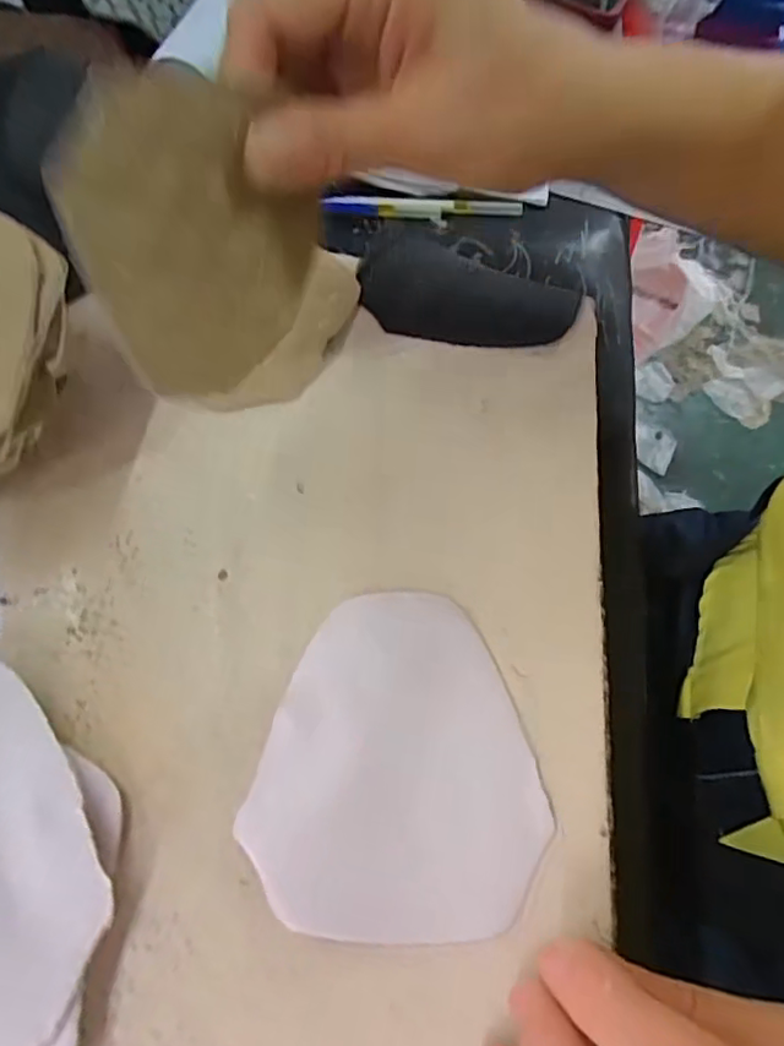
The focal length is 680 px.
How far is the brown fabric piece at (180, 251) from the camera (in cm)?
20.1
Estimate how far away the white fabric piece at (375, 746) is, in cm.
21.1
